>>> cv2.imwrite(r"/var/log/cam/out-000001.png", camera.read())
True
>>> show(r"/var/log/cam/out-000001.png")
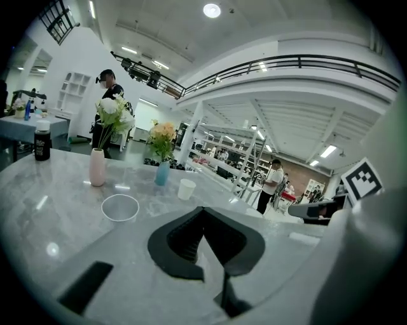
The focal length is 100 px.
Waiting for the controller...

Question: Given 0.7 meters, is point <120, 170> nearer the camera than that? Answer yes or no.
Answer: yes

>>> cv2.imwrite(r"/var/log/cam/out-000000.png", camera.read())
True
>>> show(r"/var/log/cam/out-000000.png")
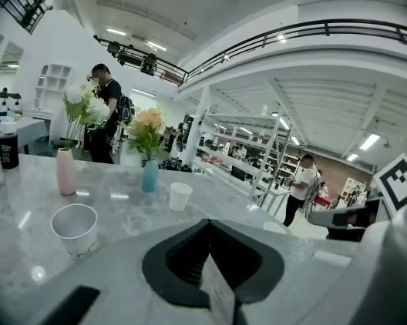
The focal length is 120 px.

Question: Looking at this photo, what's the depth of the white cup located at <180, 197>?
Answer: roughly 0.34 meters

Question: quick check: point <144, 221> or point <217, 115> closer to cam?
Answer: point <144, 221>

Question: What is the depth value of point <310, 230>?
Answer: roughly 1.92 meters

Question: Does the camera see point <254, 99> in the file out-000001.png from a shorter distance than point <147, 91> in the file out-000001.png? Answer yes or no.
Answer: yes

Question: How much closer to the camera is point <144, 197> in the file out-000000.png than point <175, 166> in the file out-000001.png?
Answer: 2.24 meters

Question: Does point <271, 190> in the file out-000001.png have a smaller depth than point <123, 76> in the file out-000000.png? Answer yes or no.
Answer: yes

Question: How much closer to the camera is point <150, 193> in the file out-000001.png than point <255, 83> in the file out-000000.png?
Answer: 1.90 meters

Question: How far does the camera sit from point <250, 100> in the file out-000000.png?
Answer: roughly 3.22 meters

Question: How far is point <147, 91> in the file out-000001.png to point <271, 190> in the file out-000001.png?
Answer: roughly 5.85 meters

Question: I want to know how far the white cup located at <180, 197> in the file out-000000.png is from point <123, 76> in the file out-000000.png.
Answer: roughly 3.83 meters

